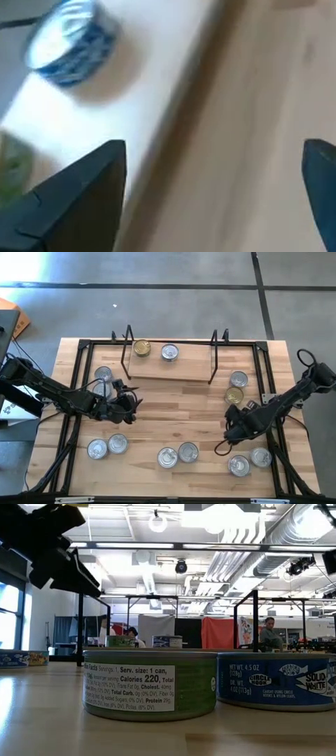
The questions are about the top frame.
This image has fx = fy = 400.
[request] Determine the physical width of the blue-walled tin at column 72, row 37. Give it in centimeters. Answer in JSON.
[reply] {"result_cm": 7.8}
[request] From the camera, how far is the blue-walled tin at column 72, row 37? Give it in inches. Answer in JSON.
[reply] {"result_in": 13.1}
